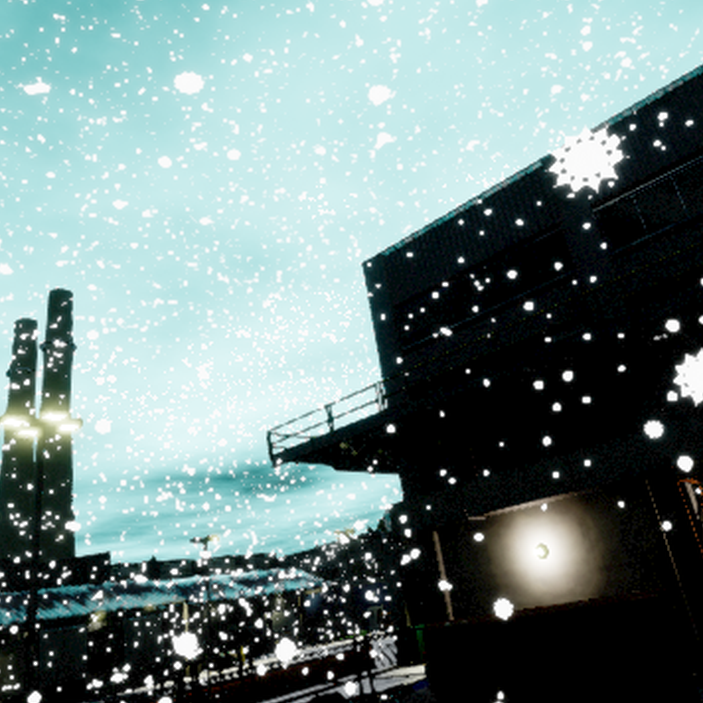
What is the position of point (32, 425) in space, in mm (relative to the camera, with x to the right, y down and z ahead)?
(-10647, 2430, 22030)

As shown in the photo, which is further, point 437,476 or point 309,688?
point 309,688

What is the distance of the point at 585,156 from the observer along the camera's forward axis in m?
1.31

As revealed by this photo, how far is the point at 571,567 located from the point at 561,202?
10.9m

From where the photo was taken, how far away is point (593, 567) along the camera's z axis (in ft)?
56.4

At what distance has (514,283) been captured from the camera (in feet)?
67.4

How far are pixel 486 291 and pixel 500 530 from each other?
7736 mm

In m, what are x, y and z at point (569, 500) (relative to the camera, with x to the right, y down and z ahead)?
(6.31, 4.21, 17.94)

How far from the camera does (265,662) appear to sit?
49414 mm

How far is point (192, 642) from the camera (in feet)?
14.5

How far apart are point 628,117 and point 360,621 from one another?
66.8m

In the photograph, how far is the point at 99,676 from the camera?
40.7 m

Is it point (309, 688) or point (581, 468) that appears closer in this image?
point (581, 468)

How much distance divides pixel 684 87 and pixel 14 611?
5098 cm

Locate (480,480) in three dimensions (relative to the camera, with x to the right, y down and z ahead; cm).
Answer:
(387, 374, 1849)

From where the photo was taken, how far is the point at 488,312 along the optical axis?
2087 centimetres

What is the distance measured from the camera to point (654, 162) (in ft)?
58.6

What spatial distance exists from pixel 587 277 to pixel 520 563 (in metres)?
8.70

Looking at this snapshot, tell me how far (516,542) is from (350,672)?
511 inches

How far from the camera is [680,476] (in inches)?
564

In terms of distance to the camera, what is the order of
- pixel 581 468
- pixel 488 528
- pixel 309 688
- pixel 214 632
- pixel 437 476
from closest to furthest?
pixel 581 468 < pixel 488 528 < pixel 437 476 < pixel 309 688 < pixel 214 632

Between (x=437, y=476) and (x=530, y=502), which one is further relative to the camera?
(x=437, y=476)

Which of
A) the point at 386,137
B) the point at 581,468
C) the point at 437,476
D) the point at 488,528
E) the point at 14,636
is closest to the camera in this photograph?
the point at 386,137
